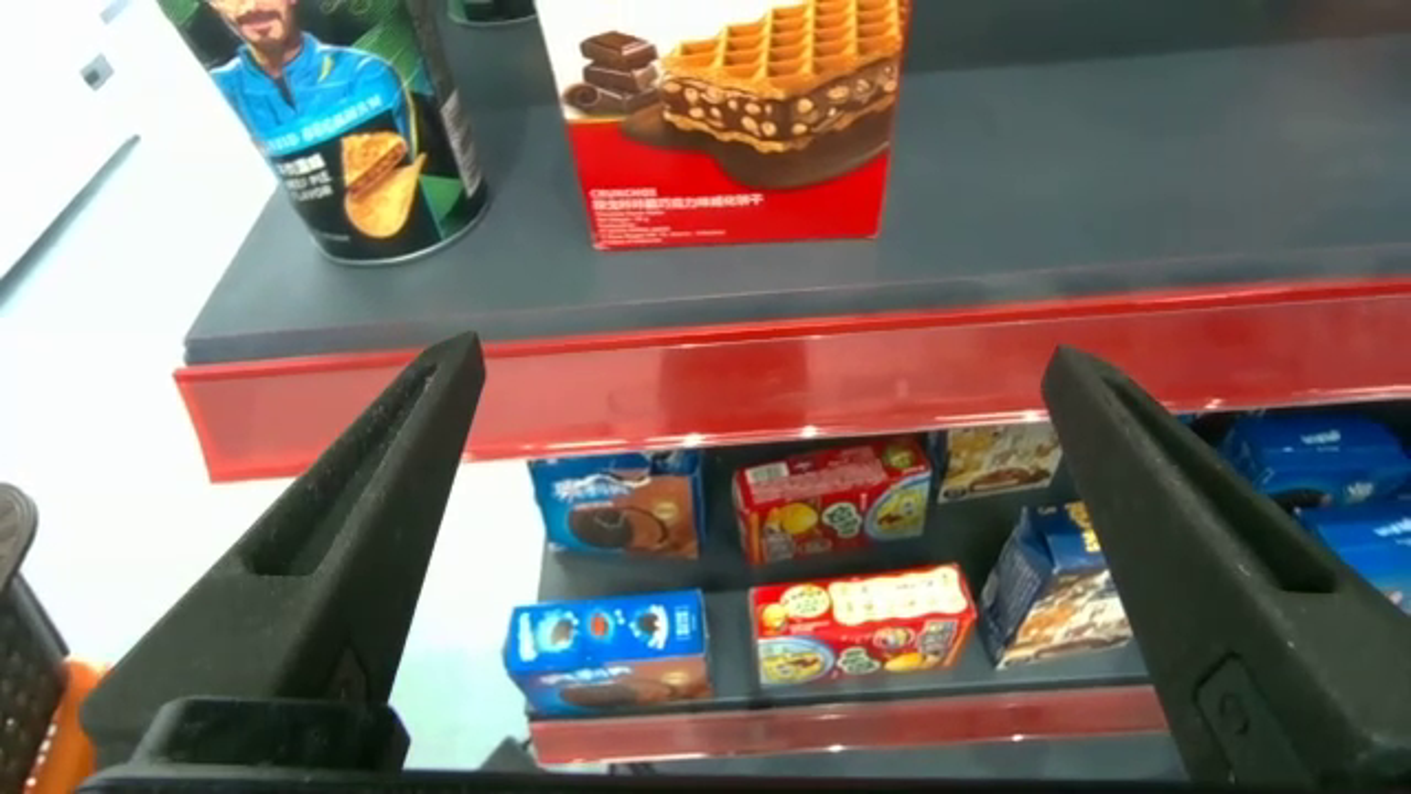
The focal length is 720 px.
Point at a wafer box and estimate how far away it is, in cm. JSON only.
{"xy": [728, 95], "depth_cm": 19.4}
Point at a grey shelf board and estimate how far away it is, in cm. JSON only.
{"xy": [1143, 155], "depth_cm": 25.6}
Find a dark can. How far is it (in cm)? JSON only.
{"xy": [331, 76], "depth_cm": 18.8}
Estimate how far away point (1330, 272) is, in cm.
21.4
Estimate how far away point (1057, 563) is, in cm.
40.6
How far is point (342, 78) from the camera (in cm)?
19.0
